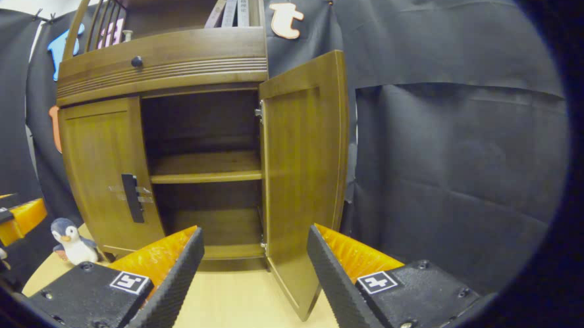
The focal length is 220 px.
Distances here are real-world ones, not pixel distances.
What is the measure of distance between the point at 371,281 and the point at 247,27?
1.656 feet

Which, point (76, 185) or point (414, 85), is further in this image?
point (414, 85)

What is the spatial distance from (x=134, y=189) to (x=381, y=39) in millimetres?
1144

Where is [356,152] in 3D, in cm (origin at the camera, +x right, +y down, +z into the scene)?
(38.2, -6.8, 119.6)

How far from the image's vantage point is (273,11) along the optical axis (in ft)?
2.83

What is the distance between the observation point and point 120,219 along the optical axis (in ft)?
1.32

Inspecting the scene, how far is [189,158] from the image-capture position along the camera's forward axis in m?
0.62

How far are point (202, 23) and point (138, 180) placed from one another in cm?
76.4

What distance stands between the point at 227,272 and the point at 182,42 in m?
0.72

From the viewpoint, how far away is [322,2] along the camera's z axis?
97.3 centimetres

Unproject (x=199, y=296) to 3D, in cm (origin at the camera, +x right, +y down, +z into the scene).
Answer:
(-23.0, 42.7, 43.3)

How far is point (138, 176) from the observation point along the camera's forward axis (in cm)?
38.9

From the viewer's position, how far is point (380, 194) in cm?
99.5

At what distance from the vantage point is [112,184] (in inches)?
14.67

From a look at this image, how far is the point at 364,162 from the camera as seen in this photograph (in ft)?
3.66

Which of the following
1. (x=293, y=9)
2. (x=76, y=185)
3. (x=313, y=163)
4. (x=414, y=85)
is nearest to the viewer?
(x=313, y=163)

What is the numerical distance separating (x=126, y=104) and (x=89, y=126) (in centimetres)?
12.6

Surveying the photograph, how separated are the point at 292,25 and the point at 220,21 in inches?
22.15

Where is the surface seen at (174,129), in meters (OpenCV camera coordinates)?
(-0.474, -0.157, 0.742)

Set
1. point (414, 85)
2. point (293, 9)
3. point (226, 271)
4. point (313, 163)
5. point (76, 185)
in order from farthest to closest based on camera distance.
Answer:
point (293, 9) > point (414, 85) > point (226, 271) > point (76, 185) > point (313, 163)

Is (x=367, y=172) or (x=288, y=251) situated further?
(x=367, y=172)

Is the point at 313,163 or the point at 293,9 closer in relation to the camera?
the point at 313,163

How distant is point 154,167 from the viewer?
0.51 metres
